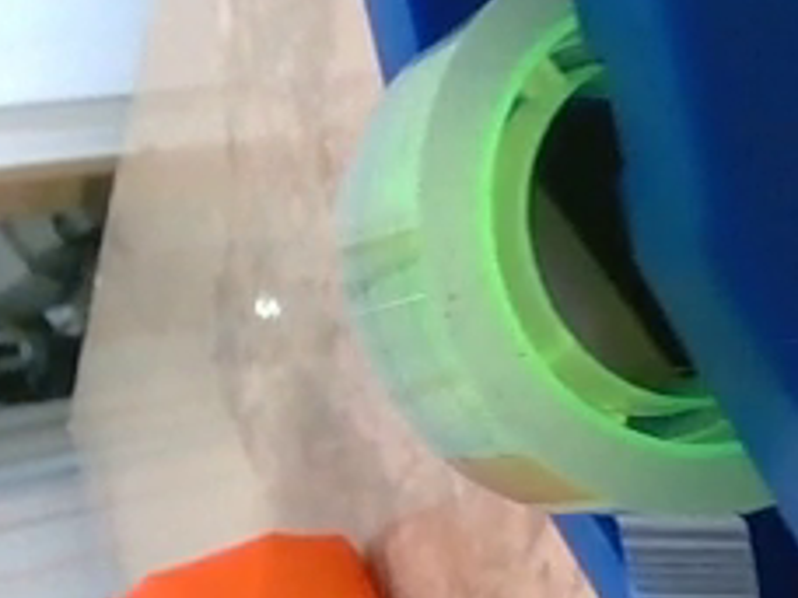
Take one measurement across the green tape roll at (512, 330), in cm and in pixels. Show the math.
True span ≈ 3.6 cm
Opposite edges: (425, 56), (600, 510)
Apparent span = sqrt((600 - 425)^2 + (510 - 56)^2) = 487 px
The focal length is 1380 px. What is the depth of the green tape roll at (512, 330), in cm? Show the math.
Depth = focal length * true span / apparent span = 1380 * 3.6 / 487 = 10.2 cm
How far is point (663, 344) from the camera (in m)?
0.102
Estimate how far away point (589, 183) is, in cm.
10.2
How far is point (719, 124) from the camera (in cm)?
9.1
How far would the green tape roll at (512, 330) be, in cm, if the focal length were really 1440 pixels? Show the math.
Depth = focal length * true span / apparent span = 1440 * 3.6 / 487 = 10.6 cm
